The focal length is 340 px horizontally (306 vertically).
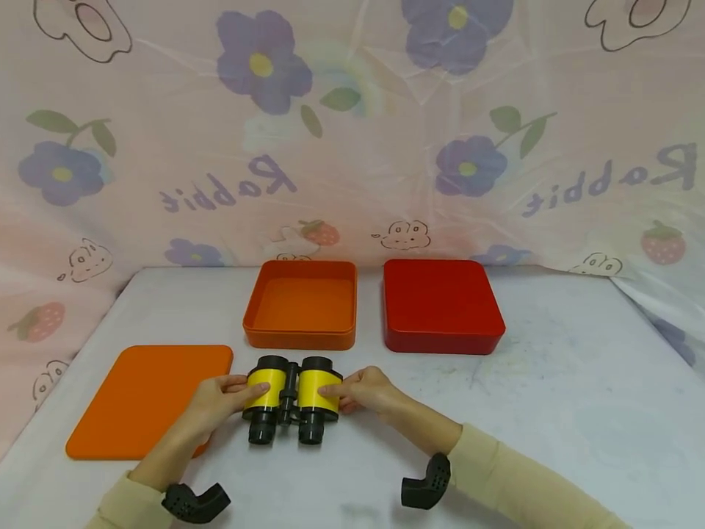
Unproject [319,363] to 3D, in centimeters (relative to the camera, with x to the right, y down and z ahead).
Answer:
(-4.9, 16.3, 51.1)

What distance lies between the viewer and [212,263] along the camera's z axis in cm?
72.8

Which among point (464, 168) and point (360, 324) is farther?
point (360, 324)

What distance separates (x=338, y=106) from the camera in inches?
16.93

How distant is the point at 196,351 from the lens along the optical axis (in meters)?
0.568

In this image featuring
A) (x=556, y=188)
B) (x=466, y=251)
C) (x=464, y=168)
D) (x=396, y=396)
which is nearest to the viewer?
(x=396, y=396)

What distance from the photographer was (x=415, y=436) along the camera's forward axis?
389 millimetres

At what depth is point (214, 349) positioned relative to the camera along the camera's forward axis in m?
0.572

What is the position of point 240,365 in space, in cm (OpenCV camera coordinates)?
(-18.2, 18.2, 55.4)

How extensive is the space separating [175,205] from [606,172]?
28.27 inches

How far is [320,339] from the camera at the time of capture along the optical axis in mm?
570

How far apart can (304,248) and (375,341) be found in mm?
246

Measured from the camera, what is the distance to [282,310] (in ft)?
1.904

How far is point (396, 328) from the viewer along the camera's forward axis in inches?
21.49

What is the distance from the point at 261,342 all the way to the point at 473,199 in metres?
0.428

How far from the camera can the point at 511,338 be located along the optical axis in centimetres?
59.5

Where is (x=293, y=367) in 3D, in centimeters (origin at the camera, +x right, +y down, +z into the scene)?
(-8.5, 16.3, 48.8)

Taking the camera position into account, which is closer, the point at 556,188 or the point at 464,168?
the point at 464,168

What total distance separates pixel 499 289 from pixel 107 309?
75.3 cm

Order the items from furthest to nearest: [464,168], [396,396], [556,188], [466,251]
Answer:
1. [466,251]
2. [556,188]
3. [464,168]
4. [396,396]

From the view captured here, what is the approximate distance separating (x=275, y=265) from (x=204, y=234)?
154 mm

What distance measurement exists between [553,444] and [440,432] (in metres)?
0.193
